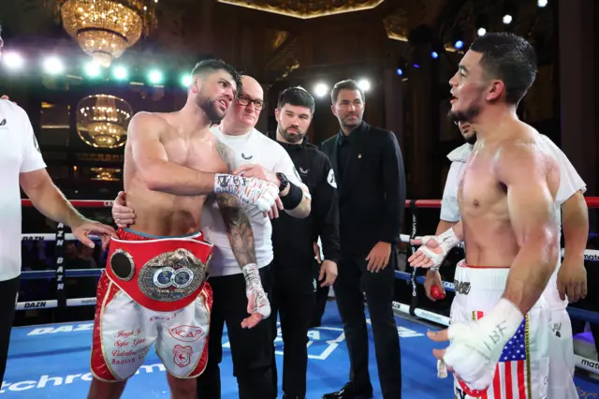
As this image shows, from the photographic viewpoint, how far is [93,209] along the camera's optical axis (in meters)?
7.53

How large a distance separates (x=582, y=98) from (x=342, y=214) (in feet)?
16.3

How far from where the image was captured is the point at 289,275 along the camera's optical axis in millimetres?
2414

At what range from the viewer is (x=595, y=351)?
3344mm

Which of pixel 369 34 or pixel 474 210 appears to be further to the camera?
pixel 369 34

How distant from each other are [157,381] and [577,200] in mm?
2692

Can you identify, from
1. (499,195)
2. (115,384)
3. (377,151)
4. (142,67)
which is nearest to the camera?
(499,195)

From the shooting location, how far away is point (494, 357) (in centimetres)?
104

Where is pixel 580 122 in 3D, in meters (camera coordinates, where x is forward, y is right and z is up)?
(5.91, 3.86, 1.06)

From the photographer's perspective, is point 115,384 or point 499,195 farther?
point 115,384

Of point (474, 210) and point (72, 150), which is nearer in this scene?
point (474, 210)

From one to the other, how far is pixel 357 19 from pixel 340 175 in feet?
24.2

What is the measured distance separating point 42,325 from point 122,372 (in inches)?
131

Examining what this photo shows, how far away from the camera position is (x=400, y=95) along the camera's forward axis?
9328mm

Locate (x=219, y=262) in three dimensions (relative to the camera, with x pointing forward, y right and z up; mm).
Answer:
(1922, -358, -282)

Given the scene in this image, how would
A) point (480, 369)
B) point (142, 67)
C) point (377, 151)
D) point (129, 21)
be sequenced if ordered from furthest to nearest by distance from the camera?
point (142, 67), point (129, 21), point (377, 151), point (480, 369)

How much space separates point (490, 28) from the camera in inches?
301

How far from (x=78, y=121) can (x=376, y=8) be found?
6.88m

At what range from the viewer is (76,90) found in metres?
9.52

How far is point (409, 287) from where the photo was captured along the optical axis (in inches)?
238

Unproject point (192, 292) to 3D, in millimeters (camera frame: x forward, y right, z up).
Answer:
(1709, -426, -370)

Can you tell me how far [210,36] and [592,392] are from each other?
27.6 ft

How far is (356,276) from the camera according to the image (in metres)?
2.76
